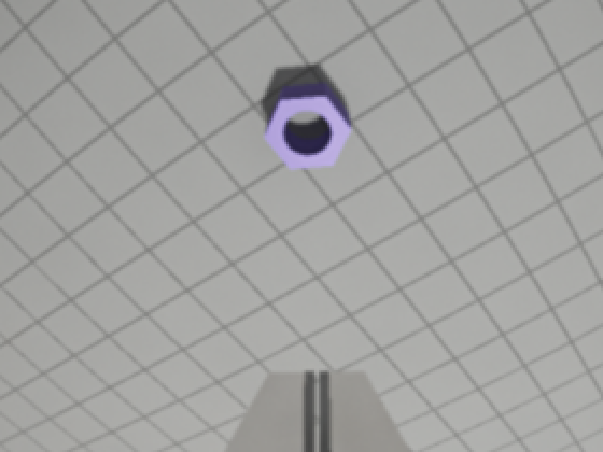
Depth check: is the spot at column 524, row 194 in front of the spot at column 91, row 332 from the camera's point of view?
yes
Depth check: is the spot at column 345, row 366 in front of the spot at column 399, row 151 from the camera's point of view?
no
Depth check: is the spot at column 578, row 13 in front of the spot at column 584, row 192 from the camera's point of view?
yes
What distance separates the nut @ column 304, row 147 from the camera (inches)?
9.3 inches
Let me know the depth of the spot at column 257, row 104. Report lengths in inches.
9.3 inches
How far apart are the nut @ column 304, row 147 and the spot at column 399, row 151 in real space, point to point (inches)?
1.4 inches
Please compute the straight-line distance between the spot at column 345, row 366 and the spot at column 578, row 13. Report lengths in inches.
7.1 inches
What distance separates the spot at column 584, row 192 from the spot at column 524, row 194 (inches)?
1.0 inches
